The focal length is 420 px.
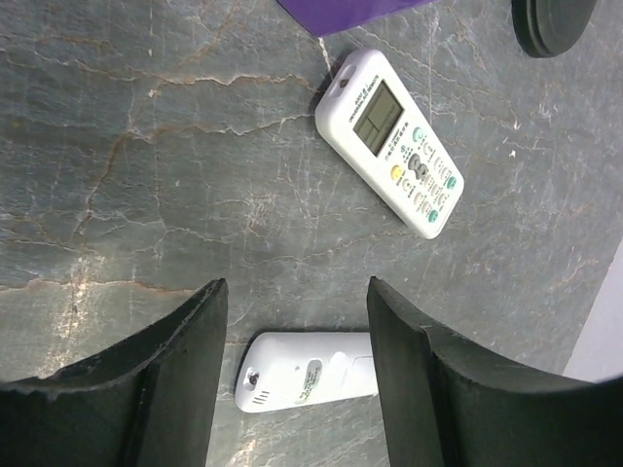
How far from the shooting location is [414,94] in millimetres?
256

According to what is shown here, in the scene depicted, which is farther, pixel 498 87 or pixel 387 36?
pixel 498 87

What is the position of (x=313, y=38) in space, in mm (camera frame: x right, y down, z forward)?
(1, -93, 198)

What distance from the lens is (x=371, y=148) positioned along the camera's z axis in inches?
8.46

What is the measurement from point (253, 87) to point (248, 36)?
0.021 meters

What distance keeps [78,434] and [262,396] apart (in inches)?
7.08

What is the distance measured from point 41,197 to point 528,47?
0.338 m

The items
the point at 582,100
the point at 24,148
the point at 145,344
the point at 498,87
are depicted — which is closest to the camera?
the point at 145,344

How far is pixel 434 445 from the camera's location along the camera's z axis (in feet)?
0.247

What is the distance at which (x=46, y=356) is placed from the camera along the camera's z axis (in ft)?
0.527

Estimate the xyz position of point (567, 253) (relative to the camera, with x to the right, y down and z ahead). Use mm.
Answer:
(330, 26, 545)

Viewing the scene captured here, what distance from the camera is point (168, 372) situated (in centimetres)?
7.9

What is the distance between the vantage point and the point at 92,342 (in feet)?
0.562

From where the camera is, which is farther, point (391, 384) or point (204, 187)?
point (204, 187)

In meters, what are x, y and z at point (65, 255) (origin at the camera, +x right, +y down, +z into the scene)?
(-0.092, 0.008, 0.155)

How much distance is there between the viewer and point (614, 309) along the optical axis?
0.742m

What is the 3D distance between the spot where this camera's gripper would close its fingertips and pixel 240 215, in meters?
0.065

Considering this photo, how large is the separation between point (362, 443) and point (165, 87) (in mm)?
308

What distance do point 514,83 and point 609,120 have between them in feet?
0.853

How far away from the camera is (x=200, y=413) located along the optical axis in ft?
0.341

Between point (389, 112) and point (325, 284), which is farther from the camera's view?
point (325, 284)

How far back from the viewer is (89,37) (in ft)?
0.458

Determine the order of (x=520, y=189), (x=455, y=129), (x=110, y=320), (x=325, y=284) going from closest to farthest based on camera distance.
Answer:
(x=110, y=320), (x=325, y=284), (x=455, y=129), (x=520, y=189)

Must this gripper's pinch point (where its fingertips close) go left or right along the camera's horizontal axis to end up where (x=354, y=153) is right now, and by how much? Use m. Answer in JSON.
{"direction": "right", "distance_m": 0.027}

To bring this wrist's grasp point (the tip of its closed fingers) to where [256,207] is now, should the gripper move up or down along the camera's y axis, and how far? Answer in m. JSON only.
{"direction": "up", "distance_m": 0.032}

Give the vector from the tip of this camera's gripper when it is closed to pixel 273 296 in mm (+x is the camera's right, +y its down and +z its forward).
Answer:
(-16, 15, 80)

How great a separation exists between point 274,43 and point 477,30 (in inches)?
6.52
